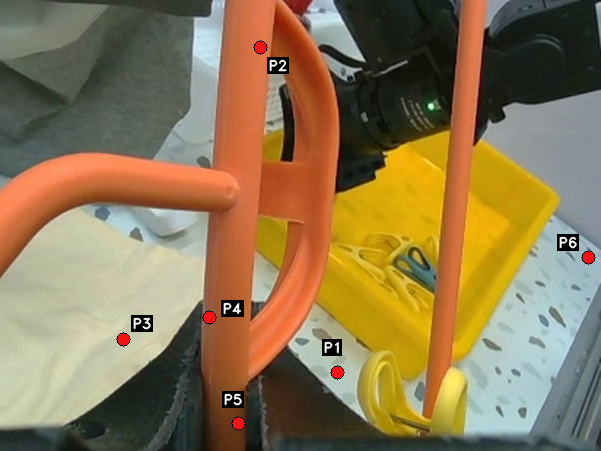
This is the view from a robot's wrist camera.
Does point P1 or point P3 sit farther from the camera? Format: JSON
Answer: {"estimate": "point P1"}
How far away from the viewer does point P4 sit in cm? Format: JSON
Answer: {"estimate_cm": 9.1}
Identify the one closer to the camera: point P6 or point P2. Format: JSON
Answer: {"estimate": "point P2"}
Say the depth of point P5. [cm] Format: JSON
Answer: {"estimate_cm": 7.4}
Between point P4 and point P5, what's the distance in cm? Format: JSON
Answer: {"estimate_cm": 2.1}
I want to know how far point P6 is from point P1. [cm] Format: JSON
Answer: {"estimate_cm": 46.1}
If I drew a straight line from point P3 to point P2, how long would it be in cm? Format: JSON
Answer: {"estimate_cm": 31.7}
